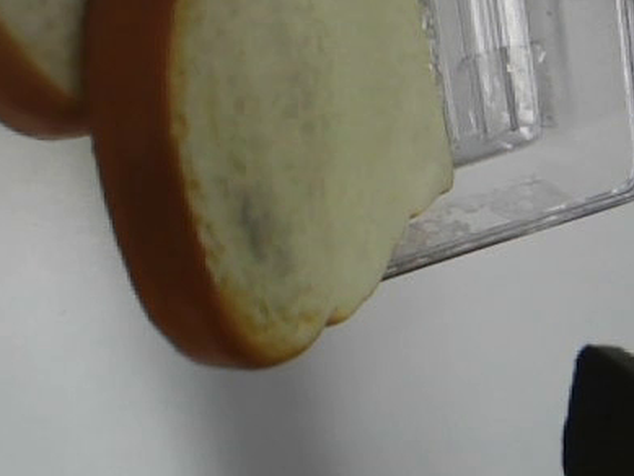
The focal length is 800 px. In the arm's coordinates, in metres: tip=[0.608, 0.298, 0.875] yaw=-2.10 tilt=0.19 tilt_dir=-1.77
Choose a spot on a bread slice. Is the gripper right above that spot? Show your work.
Bread slice: at (263, 88)
Going straight down, the gripper lands at: (207, 308)
Gap right in the picture ≈ 0.014 m
Gap up in the picture ≈ 0.039 m
Picture right, in the arm's axes = (cos(yaw), sin(yaw)) = (cos(-2.10), sin(-2.10)) = (-0.505, -0.863)
Picture up, in the arm's axes = (-sin(yaw), cos(yaw)) = (0.863, -0.505)
Move = gap right · picture right + gap up · picture up = 0.014 · (-0.505, -0.863) + 0.039 · (0.863, -0.505) = (0.027, -0.032) m
New position = tip + move = (0.608, 0.298) + (0.027, -0.032) = (0.635, 0.266) m
Length of the move = √(0.027² + (-0.032)²) = 0.042 m
Lined up (within 0.02 m)? 0.042 ≥ 0.02, so no
